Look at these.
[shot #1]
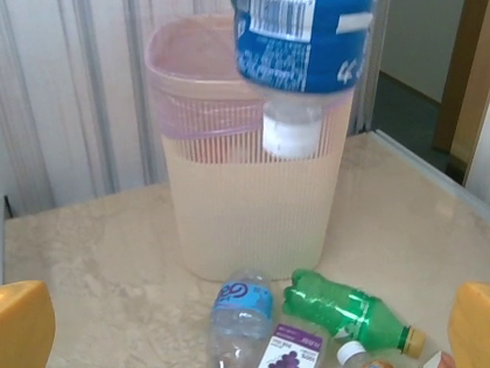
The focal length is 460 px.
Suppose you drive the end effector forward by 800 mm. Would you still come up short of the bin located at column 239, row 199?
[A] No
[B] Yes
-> [A] No
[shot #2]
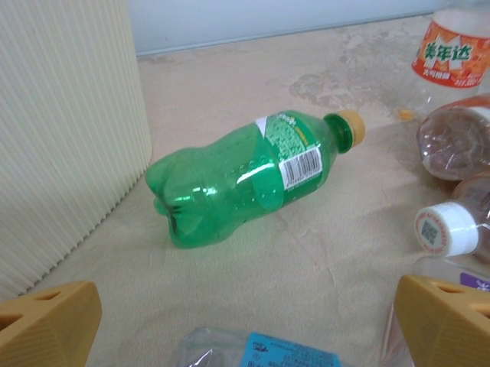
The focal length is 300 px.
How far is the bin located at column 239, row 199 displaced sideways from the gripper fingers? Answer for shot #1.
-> 15 mm to the left
